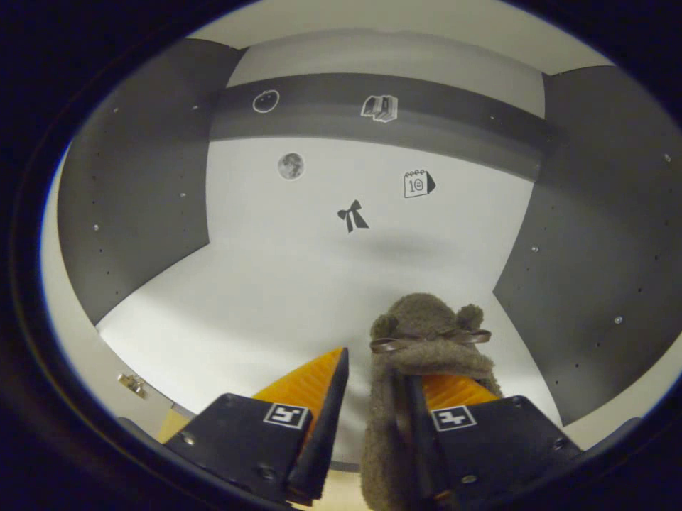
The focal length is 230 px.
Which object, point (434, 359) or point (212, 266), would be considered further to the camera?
point (212, 266)

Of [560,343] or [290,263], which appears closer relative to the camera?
[560,343]

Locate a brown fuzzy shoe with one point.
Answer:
(429, 334)

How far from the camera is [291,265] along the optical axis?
13.54 inches

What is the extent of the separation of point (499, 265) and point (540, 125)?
25.8cm

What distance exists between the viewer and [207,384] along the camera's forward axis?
0.434ft

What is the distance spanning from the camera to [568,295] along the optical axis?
0.422 ft

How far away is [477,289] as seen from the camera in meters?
0.31

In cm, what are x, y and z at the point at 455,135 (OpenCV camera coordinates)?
(13.6, -17.5, 22.0)

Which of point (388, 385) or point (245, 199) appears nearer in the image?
point (388, 385)

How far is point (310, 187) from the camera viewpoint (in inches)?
11.67

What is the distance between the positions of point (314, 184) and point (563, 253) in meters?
0.32

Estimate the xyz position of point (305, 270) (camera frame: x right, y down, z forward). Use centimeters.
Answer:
(-5.3, 2.4, 33.3)

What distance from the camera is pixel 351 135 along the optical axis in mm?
253

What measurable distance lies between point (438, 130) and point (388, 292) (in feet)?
0.83

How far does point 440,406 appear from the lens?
66 mm

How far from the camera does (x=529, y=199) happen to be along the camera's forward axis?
0.729 feet

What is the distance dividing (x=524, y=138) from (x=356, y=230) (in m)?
0.29
